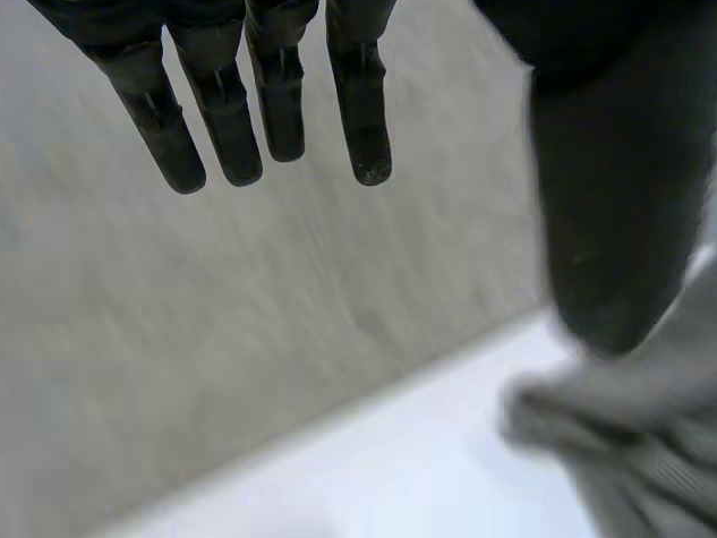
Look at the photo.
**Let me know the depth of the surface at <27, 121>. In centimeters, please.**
Estimated at 47.6 cm.

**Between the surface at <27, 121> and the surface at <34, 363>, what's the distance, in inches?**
About 10.2 in.

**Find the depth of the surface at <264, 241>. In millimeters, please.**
Around 567 mm.

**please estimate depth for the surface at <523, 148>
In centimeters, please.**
It's roughly 71.7 cm from the lens.

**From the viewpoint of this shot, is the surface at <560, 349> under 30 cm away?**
No

